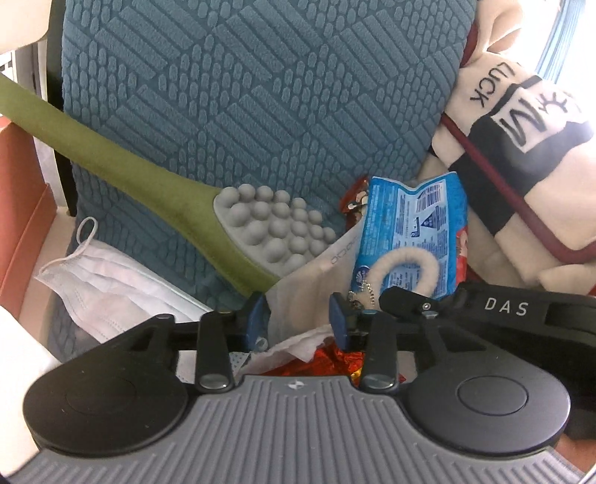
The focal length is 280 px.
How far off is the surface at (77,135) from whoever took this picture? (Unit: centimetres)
14 cm
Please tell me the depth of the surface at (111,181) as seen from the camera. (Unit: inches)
6 in
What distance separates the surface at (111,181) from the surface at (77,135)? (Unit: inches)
2 in
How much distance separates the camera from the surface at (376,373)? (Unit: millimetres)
63 mm
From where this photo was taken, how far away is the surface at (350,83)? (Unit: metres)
0.20 m
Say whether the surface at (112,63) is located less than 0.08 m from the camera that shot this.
nope
